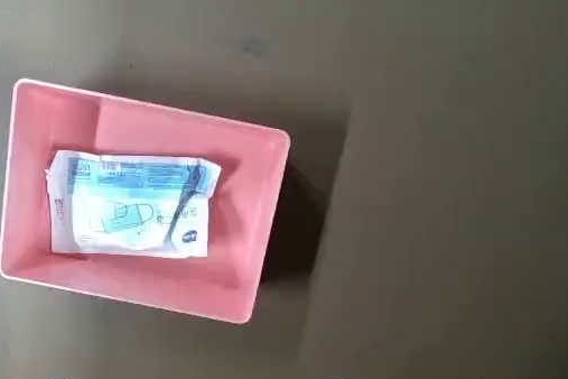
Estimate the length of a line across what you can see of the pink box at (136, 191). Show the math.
Actual size ≈ 26.2 cm
Edges: (115, 298), (154, 105)
Size in pixels = √((154 − 115)² + (298 − 105)²) = 197 px
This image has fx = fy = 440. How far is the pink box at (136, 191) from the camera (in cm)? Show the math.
Depth = focal length × actual size / size in pixels = 440 × 26.2 / 197 = 58.5 cm
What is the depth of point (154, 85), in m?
0.585
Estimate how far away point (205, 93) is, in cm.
58.5
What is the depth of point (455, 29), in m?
0.561
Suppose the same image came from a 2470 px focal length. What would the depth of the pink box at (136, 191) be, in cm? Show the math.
Depth = focal length × actual size / size in pixels = 2470 × 26.2 / 197 = 328.5 cm
